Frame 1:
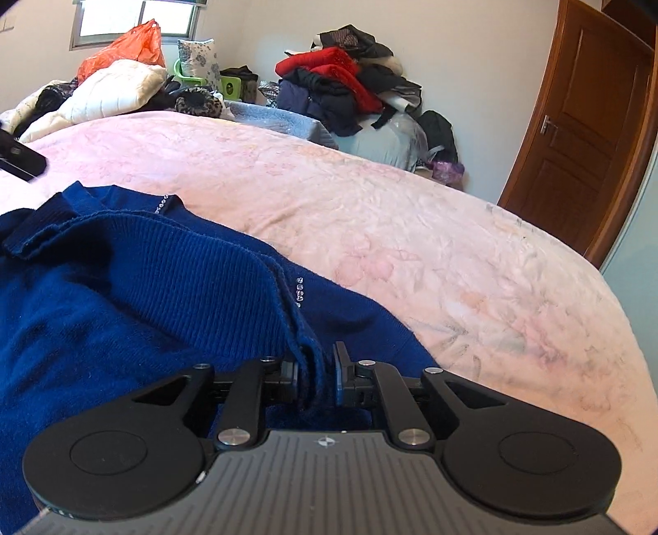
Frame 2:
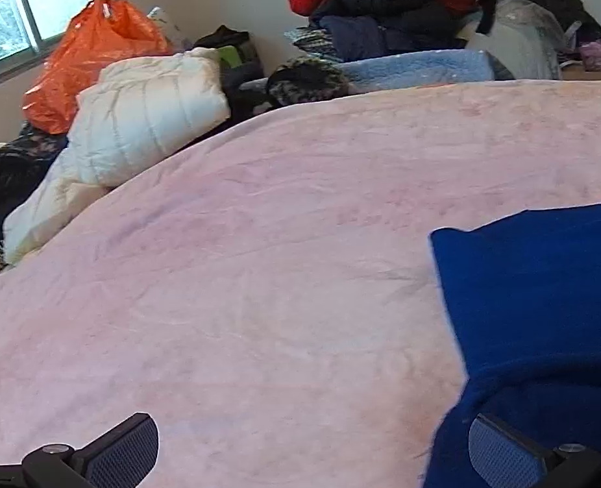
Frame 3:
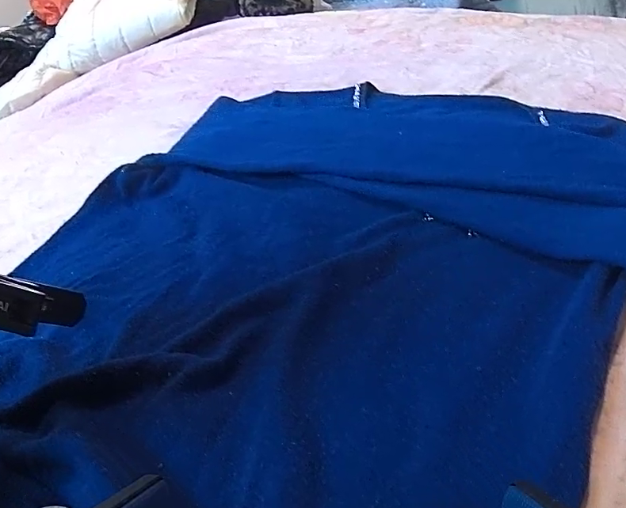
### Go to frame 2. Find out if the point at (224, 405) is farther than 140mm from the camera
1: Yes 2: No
1

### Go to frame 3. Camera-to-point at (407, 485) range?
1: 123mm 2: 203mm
2

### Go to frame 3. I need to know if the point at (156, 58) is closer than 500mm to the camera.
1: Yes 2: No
2

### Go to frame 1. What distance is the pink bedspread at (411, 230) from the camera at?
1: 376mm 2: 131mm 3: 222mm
1

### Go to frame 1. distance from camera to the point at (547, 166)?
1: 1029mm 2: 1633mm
2

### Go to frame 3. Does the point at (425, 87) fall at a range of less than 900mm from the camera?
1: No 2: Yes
2

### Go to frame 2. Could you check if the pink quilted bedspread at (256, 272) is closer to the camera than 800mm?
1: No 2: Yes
2

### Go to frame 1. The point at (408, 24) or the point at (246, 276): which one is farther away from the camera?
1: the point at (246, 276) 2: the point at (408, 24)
2

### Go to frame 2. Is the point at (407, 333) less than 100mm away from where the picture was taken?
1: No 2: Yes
1

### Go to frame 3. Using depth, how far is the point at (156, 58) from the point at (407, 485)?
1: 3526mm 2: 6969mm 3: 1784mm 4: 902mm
4

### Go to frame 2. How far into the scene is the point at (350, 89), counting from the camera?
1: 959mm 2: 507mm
1

